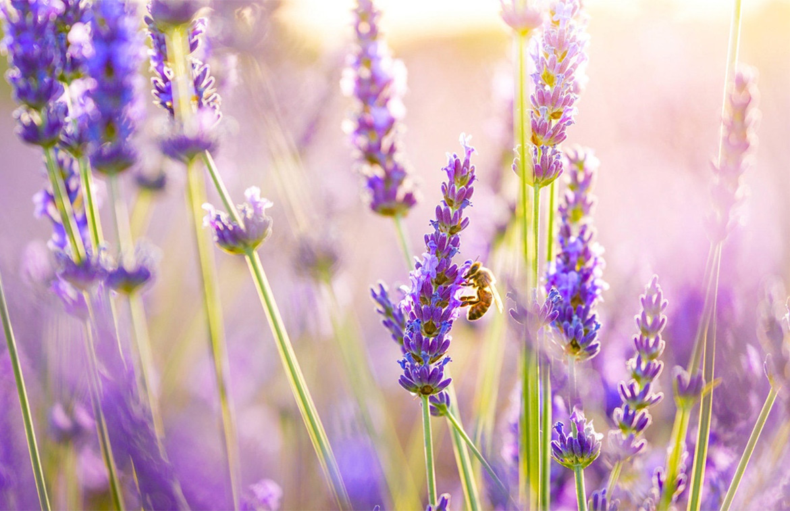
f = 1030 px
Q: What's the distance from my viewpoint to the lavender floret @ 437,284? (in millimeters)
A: ~217 millimeters
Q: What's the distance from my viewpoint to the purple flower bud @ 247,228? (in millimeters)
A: ~241 millimeters
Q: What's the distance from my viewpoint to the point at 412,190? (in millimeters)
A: ~293 millimeters
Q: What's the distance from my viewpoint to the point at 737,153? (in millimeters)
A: ~236 millimeters
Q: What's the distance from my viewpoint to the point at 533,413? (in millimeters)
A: ~215 millimeters
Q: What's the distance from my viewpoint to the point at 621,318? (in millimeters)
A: ~324 millimeters
